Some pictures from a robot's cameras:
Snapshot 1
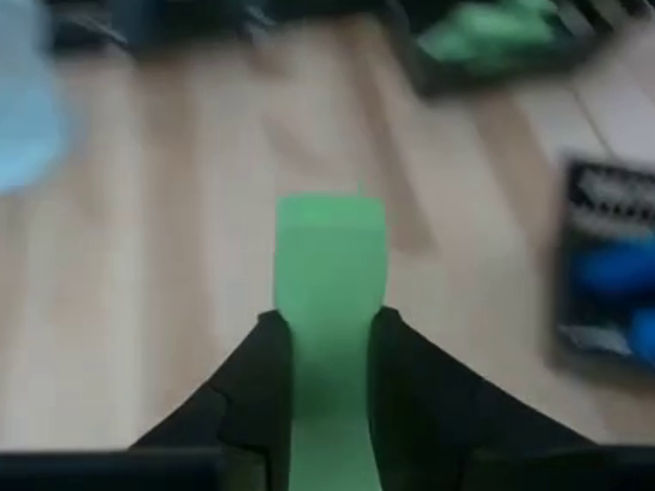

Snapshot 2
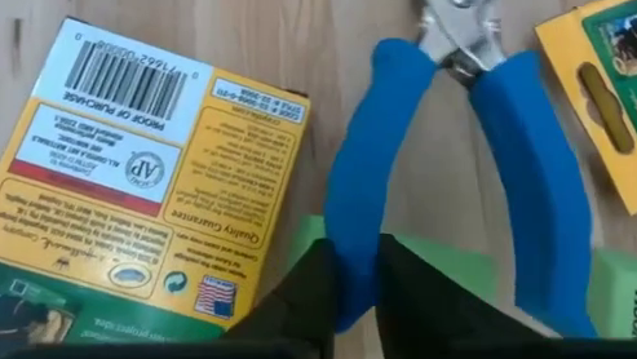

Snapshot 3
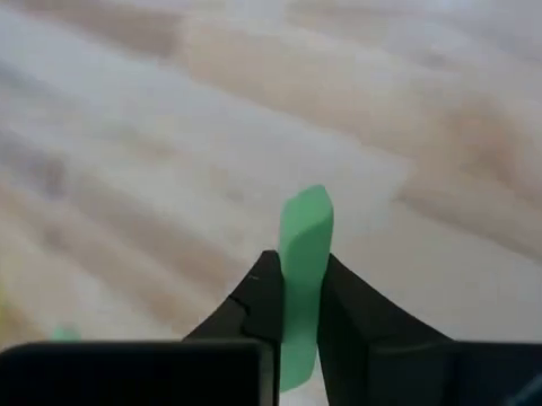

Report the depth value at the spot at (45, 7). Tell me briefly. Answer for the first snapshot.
Estimated at 40.4 centimeters.
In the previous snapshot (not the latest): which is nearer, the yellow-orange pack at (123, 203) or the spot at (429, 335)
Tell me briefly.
Closer: the spot at (429, 335)
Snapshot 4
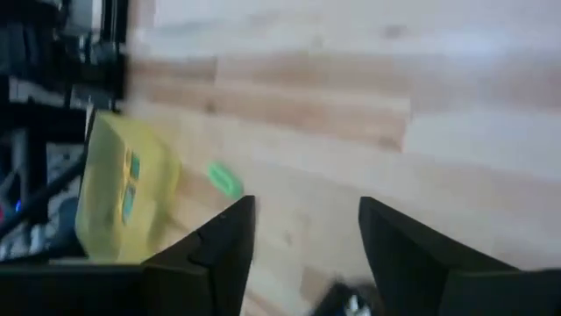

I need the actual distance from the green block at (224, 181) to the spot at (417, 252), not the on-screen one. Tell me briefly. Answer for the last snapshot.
About 32.2 centimeters, straight-line.
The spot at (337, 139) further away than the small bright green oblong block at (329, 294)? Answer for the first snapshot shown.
yes
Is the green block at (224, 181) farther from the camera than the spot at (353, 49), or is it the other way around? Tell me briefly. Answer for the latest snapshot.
The green block at (224, 181) is deeper.
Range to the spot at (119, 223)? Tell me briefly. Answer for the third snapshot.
About 26.5 centimeters.
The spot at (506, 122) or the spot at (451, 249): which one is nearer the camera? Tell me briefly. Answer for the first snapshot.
It looks like the spot at (451, 249) is nearer.
